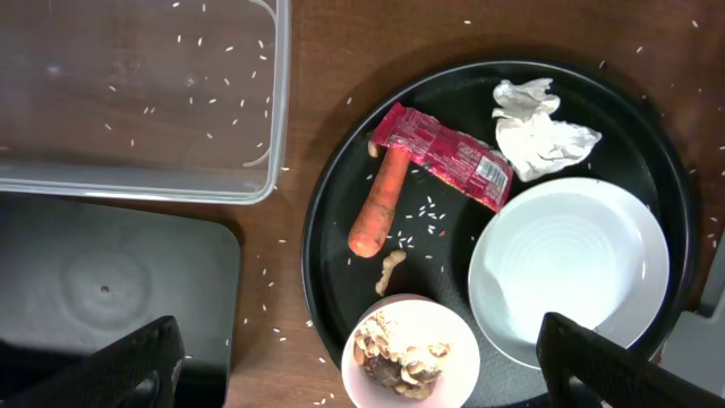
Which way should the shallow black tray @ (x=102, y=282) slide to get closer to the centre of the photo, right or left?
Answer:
right
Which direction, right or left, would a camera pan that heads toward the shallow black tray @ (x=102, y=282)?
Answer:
left
